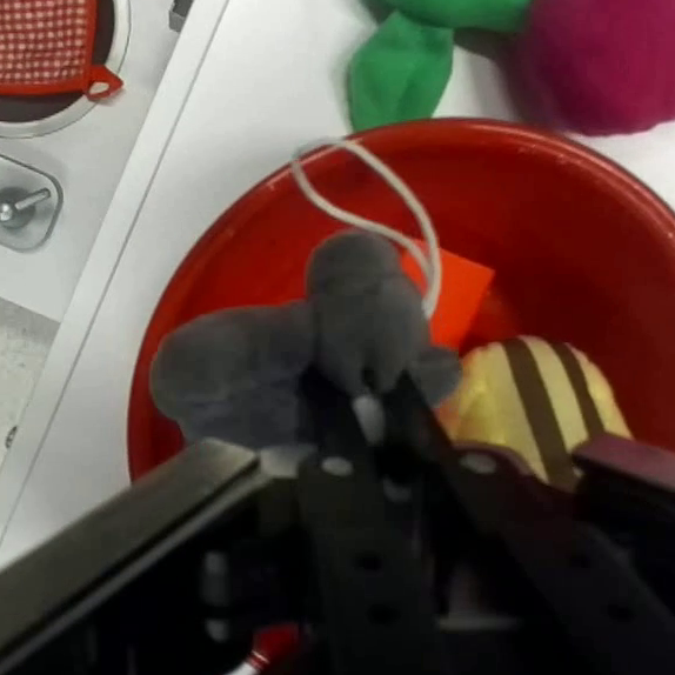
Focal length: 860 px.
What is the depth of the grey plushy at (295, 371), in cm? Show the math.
Real span ≈ 5.3 cm
Edges: (184, 436), (420, 299)
Apparent span = sqrt((420 - 184)^2 + (436 - 299)^2) = 273 px
Depth = focal length * real span / apparent span = 860 * 5.3 / 273 = 16.7 cm
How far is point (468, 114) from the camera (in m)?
0.255
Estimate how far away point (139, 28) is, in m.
0.606
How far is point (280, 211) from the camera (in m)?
0.215
